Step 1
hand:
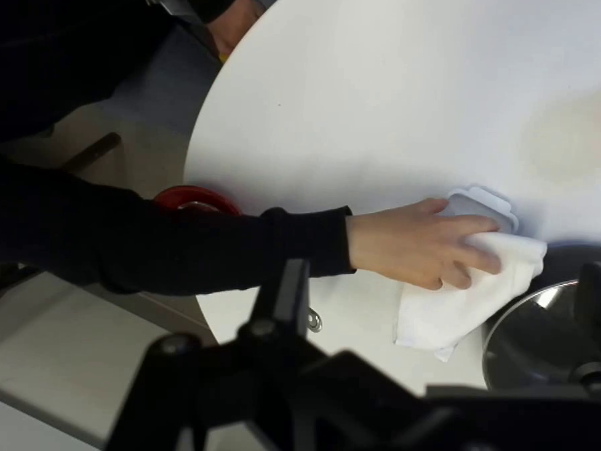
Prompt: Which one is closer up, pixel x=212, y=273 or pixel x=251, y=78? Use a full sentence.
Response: Of pixel x=212, y=273 and pixel x=251, y=78, nearest the camera position is pixel x=212, y=273.

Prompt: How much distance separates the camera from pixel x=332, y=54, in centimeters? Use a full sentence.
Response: Measured from the camera, pixel x=332, y=54 is 60.5 centimetres away.

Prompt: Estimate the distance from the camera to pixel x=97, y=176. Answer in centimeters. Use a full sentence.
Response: The camera depth at pixel x=97, y=176 is 180.3 centimetres.

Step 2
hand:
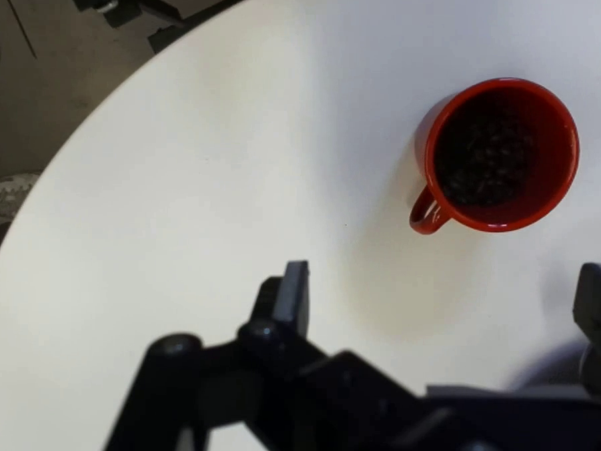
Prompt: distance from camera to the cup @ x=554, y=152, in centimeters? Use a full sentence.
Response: In this image, the depth of the cup @ x=554, y=152 is roughly 29.0 centimetres.

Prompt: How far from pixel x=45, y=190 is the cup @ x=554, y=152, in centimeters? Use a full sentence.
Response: The distance of the cup @ x=554, y=152 from pixel x=45, y=190 is about 37.2 centimetres.

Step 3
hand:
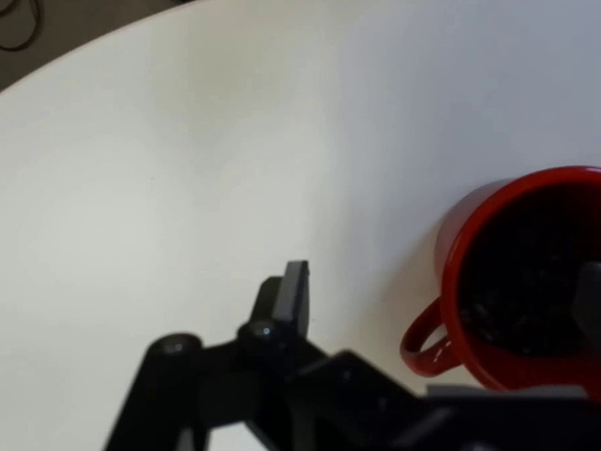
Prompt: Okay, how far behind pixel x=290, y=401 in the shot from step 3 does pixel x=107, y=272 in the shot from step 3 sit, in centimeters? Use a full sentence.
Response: Relative to pixel x=290, y=401 in the shot from step 3, pixel x=107, y=272 in the shot from step 3 is further back by 19.5 centimetres.

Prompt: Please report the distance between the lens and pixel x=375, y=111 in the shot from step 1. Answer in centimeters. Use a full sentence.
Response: Along the camera's viewing axis, pixel x=375, y=111 in the shot from step 1 is 61.9 centimetres out.

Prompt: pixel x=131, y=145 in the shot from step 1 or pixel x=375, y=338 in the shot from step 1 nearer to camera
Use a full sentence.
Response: Between pixel x=131, y=145 in the shot from step 1 and pixel x=375, y=338 in the shot from step 1, the one closer to the camera is pixel x=375, y=338 in the shot from step 1.

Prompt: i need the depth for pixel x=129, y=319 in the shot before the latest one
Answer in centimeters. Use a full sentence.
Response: Measured from the camera, pixel x=129, y=319 in the shot before the latest one is 42.9 centimetres away.

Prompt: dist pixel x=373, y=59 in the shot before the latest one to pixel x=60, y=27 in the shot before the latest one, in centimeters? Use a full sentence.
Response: The distance from pixel x=373, y=59 in the shot before the latest one to pixel x=60, y=27 in the shot before the latest one is 109.1 centimetres.

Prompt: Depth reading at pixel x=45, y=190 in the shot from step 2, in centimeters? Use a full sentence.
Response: The camera sees pixel x=45, y=190 in the shot from step 2 at a depth of 40.2 centimetres.

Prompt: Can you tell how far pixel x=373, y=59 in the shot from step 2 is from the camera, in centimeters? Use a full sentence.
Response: Measured from the camera, pixel x=373, y=59 in the shot from step 2 is 35.2 centimetres away.

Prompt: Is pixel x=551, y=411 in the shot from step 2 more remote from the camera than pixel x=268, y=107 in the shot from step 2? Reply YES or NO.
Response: NO.

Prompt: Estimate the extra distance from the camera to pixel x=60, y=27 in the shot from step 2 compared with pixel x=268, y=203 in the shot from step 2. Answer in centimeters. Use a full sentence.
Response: The depth offset of pixel x=60, y=27 in the shot from step 2 relative to pixel x=268, y=203 in the shot from step 2 is 80.5 centimetres.

